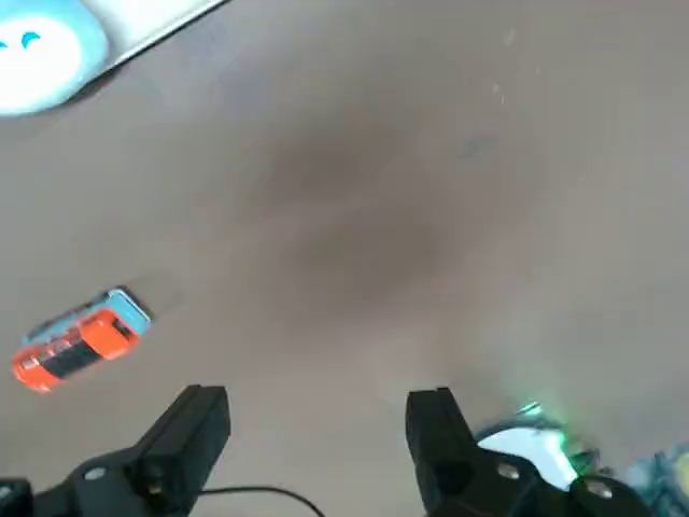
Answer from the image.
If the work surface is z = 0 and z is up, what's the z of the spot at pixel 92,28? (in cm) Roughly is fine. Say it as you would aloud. Five centimetres
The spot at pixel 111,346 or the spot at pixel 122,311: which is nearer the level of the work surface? The spot at pixel 122,311
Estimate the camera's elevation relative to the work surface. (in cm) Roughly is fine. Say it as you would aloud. Thirty-eight centimetres
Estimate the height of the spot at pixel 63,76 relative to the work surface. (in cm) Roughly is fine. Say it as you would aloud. Six centimetres
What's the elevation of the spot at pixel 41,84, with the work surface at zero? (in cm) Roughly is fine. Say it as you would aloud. Six centimetres
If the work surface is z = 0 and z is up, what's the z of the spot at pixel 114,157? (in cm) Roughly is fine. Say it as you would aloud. Zero centimetres
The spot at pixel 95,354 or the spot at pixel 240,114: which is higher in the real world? The spot at pixel 95,354
